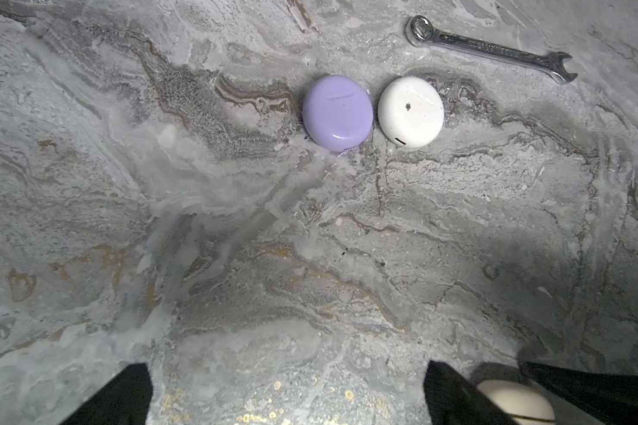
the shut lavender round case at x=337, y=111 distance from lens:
19.2 cm.
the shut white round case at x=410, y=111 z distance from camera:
20.4 cm.
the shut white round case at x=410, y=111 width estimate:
4.9 cm.
